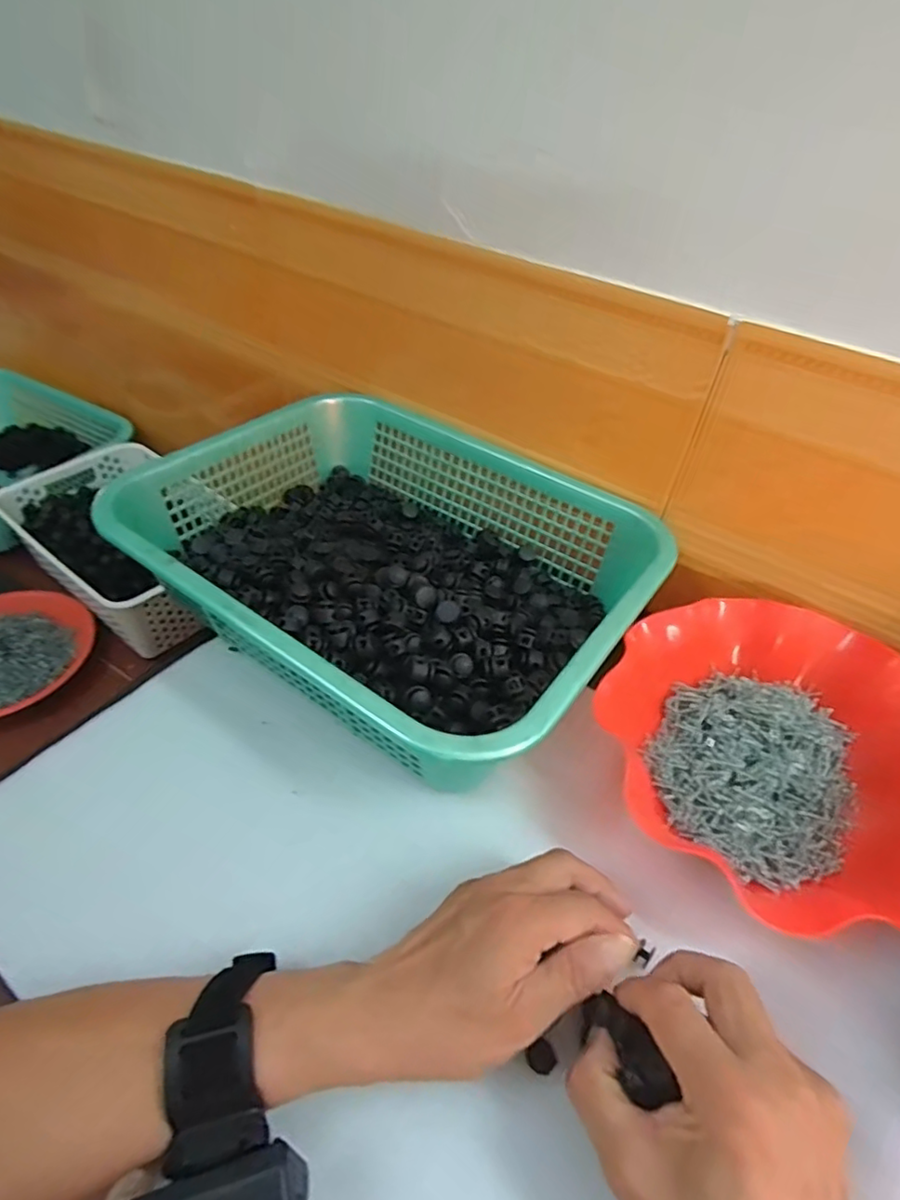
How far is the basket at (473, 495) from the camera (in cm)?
49.2
